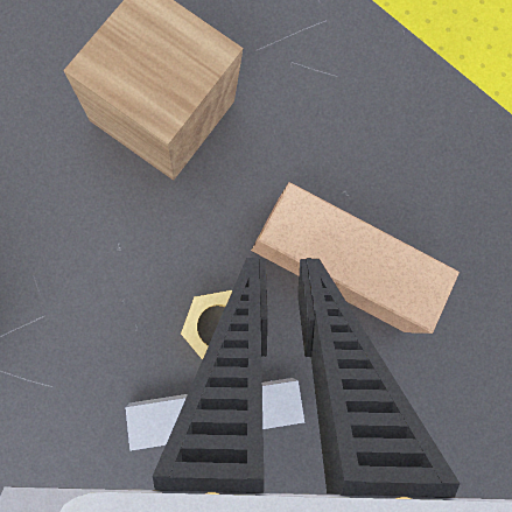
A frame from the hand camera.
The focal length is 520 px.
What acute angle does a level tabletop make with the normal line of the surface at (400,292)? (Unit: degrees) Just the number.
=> 90
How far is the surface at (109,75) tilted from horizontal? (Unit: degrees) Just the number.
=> 0
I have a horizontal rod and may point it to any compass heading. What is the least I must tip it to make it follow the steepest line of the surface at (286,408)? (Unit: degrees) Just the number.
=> 0
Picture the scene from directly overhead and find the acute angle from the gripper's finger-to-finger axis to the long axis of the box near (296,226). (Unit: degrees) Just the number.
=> 27
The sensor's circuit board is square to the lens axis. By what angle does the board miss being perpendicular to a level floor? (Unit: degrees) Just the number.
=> 80
